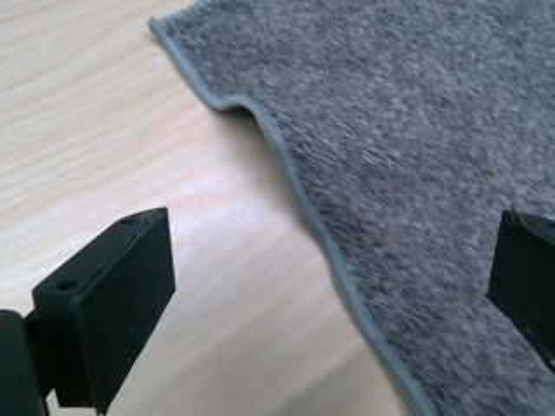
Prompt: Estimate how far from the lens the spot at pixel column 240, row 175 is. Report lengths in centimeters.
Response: About 15.6cm.

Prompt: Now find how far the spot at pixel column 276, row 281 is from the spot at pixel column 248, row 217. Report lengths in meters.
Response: About 0.028m.

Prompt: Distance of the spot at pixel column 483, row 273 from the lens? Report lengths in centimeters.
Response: About 13.6cm.

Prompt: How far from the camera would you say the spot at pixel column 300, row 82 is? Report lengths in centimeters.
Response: About 18.2cm.

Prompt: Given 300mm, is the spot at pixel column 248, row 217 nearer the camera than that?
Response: Yes.

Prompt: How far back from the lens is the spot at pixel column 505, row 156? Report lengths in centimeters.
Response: About 16.0cm.

